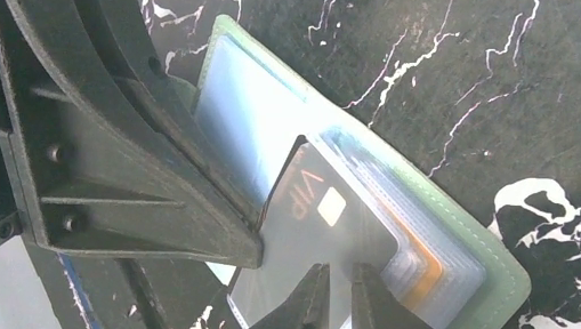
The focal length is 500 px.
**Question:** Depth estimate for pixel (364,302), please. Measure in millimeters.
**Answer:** Roughly 105 millimeters.

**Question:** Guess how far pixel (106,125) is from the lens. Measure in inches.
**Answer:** 7 inches from the camera.

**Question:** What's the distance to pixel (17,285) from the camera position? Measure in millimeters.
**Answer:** About 487 millimeters.

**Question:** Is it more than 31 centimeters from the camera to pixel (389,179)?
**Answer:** no

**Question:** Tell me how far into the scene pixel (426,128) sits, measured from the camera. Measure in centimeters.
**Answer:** Close to 15 centimeters.

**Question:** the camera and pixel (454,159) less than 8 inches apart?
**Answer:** yes

